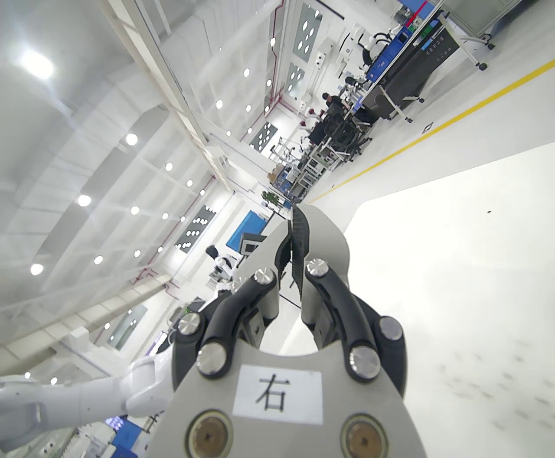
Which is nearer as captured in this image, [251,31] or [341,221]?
[341,221]

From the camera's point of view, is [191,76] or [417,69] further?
[191,76]

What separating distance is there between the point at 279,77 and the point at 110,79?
208.04 inches

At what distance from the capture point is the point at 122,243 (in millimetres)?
4689

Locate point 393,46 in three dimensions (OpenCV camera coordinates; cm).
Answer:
(133.0, -198.1, 224.0)

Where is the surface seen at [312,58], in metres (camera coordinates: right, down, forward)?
(1.043, -4.710, 5.903)

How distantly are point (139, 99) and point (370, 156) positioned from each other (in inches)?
152.11

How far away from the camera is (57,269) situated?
11.024 ft

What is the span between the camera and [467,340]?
19.2 centimetres

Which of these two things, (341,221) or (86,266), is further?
(86,266)

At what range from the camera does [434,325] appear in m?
0.235

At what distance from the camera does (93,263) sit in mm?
4139

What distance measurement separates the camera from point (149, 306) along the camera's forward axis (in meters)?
5.788

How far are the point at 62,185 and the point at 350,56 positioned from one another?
5033 mm

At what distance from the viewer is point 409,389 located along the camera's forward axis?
0.708 ft

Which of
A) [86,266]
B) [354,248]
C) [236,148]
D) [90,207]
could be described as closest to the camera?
[354,248]

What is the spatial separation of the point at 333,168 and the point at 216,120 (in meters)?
3.473

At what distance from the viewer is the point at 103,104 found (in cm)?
257.7

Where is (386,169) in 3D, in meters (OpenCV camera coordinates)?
(1.424, -0.642, 2.677)

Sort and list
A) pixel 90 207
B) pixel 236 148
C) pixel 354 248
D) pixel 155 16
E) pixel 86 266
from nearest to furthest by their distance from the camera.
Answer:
1. pixel 354 248
2. pixel 155 16
3. pixel 90 207
4. pixel 86 266
5. pixel 236 148

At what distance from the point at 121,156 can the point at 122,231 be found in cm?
190.2

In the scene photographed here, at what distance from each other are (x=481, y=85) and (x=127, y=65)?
4.043 m

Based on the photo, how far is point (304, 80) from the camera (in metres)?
6.338
